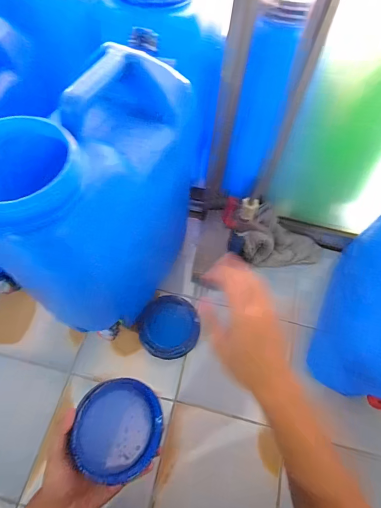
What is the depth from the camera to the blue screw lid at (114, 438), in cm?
43.9
